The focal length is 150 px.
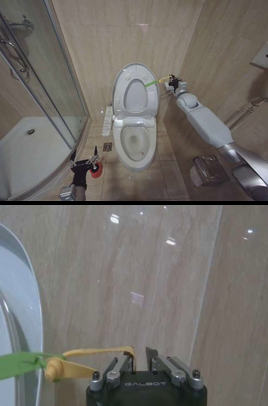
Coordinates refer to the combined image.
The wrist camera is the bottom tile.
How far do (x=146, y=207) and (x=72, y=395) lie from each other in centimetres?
53.2

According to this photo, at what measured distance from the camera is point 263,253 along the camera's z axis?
0.306m

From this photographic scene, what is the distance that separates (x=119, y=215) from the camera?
48.6 centimetres

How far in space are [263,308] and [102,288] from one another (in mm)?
403

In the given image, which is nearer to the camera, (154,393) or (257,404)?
(154,393)

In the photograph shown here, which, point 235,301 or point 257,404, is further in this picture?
point 235,301

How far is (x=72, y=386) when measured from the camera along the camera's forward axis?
1.614ft

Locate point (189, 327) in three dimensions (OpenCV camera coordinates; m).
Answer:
(0.189, 0.055, 0.500)

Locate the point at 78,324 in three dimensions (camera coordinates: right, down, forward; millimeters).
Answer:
(-179, 47, 481)

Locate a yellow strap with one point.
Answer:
(88,351)

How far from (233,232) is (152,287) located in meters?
0.257

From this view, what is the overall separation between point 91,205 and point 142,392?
0.485 metres

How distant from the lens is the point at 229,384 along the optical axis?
31.9 cm

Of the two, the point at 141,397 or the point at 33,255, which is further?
the point at 33,255

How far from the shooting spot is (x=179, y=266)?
0.496m

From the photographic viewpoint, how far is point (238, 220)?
0.412 m

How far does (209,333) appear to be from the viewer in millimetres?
434

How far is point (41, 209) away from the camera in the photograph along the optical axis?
1.532 feet
